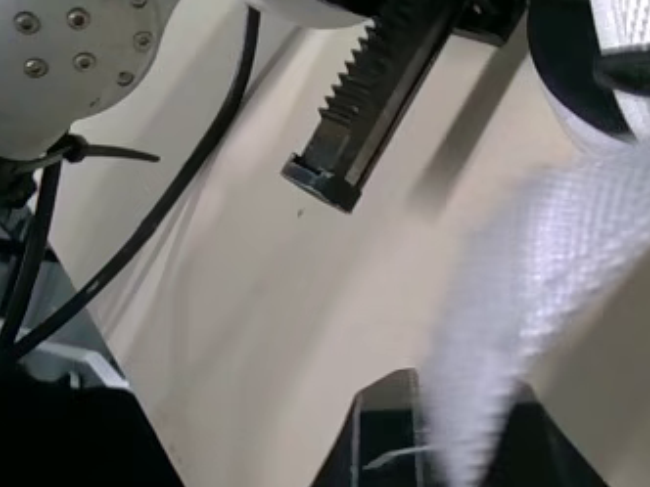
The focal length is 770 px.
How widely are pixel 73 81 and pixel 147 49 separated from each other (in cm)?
1.8

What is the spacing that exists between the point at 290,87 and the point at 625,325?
0.16 metres

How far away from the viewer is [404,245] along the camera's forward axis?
0.583 feet

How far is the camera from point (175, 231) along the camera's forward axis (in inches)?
10.82

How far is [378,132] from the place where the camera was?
5.96 inches

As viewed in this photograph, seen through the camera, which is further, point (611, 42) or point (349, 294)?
point (349, 294)

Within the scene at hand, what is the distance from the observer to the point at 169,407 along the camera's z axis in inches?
9.19

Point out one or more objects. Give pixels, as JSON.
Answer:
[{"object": "strap", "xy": [580, 268]}]

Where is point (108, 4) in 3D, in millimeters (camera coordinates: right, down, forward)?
(-46, -51, 175)

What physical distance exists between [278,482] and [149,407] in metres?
0.08

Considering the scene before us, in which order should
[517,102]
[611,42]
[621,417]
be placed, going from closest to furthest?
1. [611,42]
2. [621,417]
3. [517,102]

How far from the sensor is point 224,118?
0.896ft

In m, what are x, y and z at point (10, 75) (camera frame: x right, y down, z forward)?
(-0.069, -0.037, 0.179)

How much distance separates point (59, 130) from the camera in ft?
0.64

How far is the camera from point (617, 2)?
0.284 feet

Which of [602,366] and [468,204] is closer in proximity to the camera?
[602,366]

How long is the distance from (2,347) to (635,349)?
22.1 cm

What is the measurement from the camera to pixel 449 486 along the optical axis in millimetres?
67
